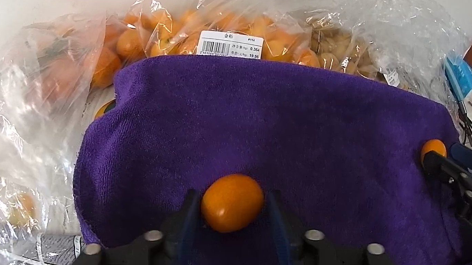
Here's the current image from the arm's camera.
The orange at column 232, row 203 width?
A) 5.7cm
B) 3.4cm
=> B
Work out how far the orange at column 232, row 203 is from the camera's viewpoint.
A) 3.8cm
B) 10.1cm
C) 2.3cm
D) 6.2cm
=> B
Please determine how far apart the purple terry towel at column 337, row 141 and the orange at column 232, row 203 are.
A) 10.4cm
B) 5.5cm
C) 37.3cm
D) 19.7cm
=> A
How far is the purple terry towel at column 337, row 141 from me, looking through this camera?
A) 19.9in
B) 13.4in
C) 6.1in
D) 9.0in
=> C
